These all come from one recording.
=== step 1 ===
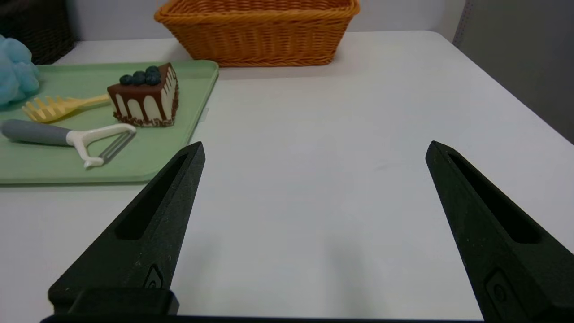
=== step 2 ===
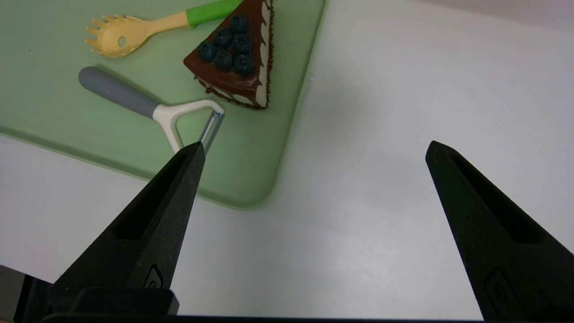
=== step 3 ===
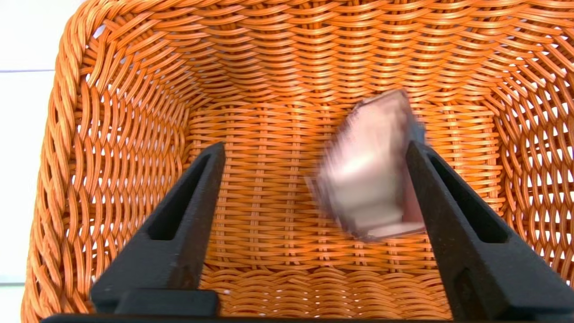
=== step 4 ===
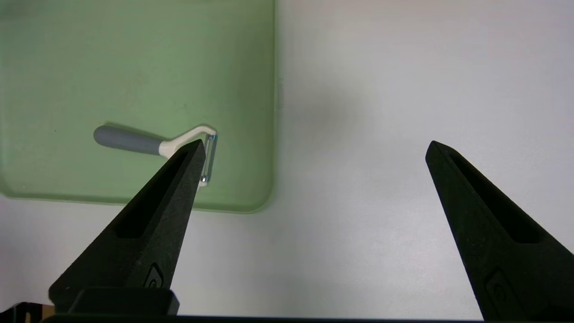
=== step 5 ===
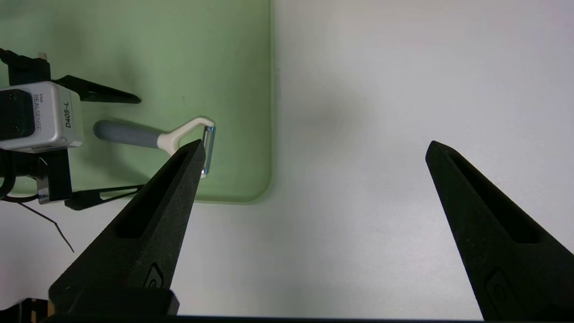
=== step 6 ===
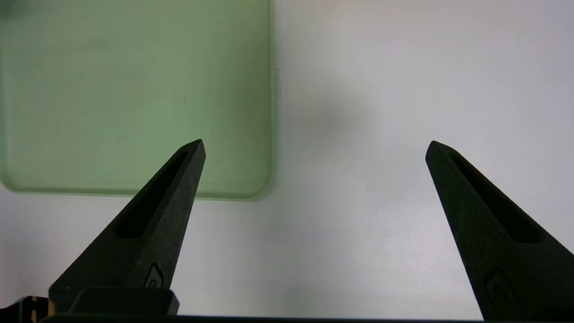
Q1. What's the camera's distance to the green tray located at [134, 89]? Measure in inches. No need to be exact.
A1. 14

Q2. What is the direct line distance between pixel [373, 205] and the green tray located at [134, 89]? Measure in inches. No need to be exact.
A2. 12

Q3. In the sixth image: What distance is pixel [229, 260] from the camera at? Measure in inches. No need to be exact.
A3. 13

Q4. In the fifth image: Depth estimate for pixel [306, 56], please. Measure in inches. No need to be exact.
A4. 12

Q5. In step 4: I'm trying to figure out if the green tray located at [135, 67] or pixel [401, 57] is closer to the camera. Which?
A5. pixel [401, 57]

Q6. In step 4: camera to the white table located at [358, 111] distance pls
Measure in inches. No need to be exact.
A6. 11

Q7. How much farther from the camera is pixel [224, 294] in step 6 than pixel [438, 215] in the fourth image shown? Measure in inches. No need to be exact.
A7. 2

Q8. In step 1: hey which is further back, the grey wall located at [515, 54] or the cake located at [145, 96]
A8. grey wall

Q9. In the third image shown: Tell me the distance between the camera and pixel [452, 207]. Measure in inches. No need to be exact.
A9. 3

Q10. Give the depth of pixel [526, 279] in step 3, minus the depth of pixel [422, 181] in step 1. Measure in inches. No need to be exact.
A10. -8

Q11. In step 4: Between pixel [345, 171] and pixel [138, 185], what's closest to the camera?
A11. pixel [345, 171]

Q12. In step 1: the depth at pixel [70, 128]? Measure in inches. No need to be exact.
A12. 13

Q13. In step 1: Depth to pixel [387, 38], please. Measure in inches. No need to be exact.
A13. 21

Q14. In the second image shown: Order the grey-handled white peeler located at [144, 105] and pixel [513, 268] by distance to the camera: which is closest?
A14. pixel [513, 268]

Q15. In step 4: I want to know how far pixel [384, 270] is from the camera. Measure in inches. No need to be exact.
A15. 11

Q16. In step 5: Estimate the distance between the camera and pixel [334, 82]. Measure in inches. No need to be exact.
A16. 11

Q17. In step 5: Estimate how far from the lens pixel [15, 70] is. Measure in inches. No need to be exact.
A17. 9

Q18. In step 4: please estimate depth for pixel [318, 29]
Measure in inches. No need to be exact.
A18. 12

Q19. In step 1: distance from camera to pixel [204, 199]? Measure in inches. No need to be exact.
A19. 10

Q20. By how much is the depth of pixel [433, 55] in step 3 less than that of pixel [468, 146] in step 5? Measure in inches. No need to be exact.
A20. 3

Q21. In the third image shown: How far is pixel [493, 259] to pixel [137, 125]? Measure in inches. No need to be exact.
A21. 7

